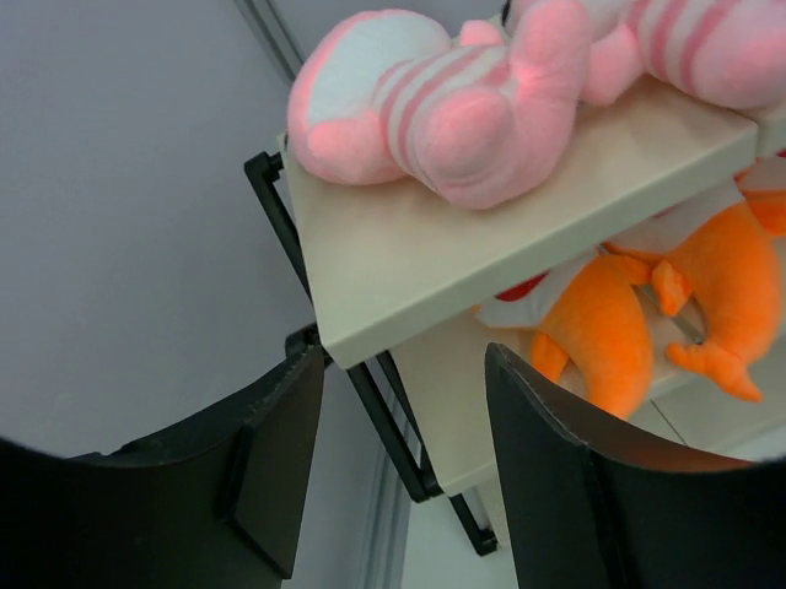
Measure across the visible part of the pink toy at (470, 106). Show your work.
Actual size ≈ 14.2 cm
Edge pixels: (288, 118), (576, 100)
Apparent size = √((576 - 288)² + (118 - 100)²) = 289 px
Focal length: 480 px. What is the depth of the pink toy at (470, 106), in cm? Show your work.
Distance = focal length · actual size / apparent size = 480 · 14.2 / 289 = 23.6 cm
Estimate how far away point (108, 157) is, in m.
0.376
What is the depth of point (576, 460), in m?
0.068
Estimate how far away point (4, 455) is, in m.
0.037
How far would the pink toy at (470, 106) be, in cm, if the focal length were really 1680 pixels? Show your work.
Distance = focal length · actual size / apparent size = 1680 · 14.2 / 289 = 82.5 cm
